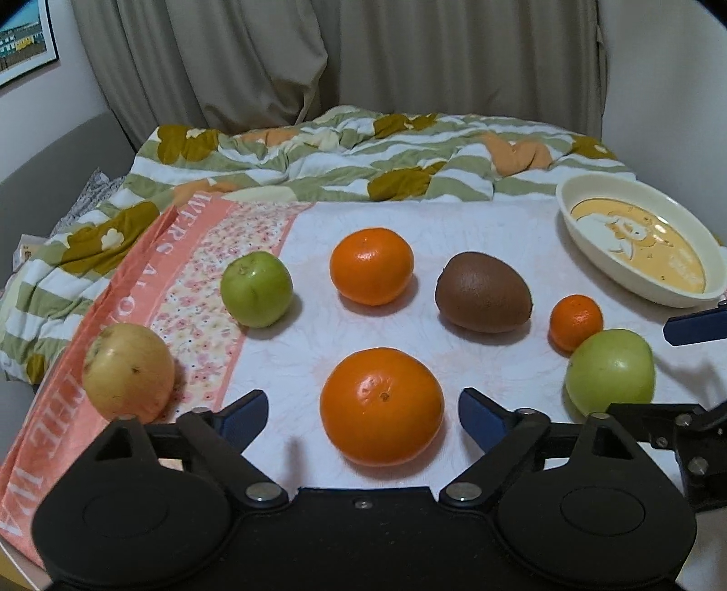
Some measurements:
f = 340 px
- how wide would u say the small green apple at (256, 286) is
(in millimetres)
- 50mm.
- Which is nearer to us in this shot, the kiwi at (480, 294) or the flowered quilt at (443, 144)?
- The kiwi.
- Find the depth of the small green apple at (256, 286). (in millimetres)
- 214mm.
